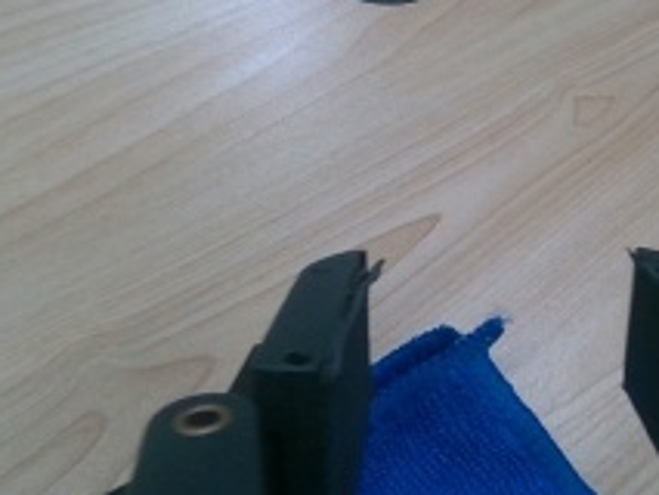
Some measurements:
estimated depth of the spot at pixel (x=320, y=13) = 23.7 centimetres.
depth of the spot at pixel (x=413, y=57) = 22.6 centimetres.
sensor-to-spot at pixel (x=437, y=406) distance = 13.8 centimetres.
true distance the spot at pixel (x=493, y=66) to the spot at pixel (x=413, y=57) = 2.8 centimetres.
the spot at pixel (x=338, y=295) distance from viewpoint = 9.1 centimetres.
more remote of the spot at pixel (x=372, y=344) and the spot at pixel (x=493, y=66) = The spot at pixel (x=493, y=66).
the spot at pixel (x=29, y=273) camera range = 17.3 centimetres.
3D distance between the spot at pixel (x=29, y=273) and the spot at pixel (x=320, y=13) = 12.8 centimetres.
